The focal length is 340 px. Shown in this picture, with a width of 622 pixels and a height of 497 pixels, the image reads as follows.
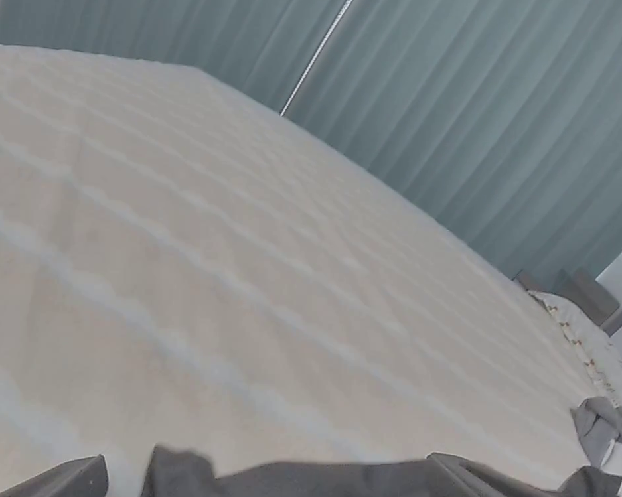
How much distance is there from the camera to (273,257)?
293 millimetres

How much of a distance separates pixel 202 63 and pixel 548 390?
60.44 inches

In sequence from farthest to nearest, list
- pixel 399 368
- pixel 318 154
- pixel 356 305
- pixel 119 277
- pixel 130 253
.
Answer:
pixel 318 154
pixel 356 305
pixel 399 368
pixel 130 253
pixel 119 277

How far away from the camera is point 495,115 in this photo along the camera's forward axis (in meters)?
1.294

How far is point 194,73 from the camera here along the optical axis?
3.083 ft

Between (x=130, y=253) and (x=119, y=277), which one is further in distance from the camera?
(x=130, y=253)

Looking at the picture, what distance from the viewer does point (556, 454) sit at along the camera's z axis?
1.059 ft

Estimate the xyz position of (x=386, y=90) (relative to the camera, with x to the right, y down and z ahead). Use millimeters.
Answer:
(302, -618, 1304)

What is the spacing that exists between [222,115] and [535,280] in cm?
160.4

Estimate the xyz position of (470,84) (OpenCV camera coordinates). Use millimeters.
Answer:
(630, -647, 1259)

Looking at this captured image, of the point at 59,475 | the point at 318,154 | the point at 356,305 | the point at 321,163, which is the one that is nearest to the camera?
the point at 59,475

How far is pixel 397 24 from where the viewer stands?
3.934 feet

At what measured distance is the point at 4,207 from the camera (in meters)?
0.160

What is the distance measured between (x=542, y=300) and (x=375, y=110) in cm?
99.0

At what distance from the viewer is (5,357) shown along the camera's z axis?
102mm

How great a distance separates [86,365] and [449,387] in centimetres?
29.4

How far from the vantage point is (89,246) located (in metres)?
0.179

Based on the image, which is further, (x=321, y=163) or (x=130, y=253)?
(x=321, y=163)

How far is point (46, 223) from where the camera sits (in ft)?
0.562

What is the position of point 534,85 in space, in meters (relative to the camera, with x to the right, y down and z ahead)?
(0.903, -0.666, 1.226)

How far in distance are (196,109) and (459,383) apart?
583mm

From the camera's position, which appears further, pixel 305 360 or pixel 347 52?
pixel 347 52

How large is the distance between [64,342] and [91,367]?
0.018m
